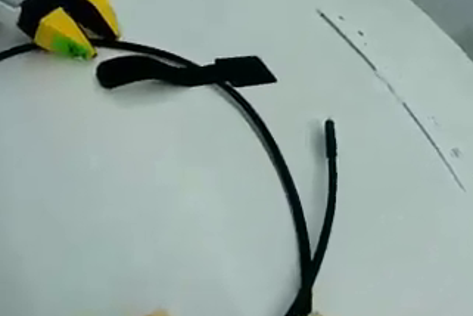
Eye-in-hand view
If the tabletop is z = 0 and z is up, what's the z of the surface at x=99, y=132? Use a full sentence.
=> Relative to the tabletop, the height of the surface at x=99, y=132 is 0.0 cm.
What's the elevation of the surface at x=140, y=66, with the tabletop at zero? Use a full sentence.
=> Measured up from the tabletop, the surface at x=140, y=66 is at 1.8 cm.
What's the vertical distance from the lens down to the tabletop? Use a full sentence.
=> The camera is 15.1 cm above the tabletop.
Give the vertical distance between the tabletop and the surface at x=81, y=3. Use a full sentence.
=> Measured up from the tabletop, the surface at x=81, y=3 is at 3.0 cm.
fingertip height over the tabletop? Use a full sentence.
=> The tool tip's height over the tabletop is 2.3 cm.
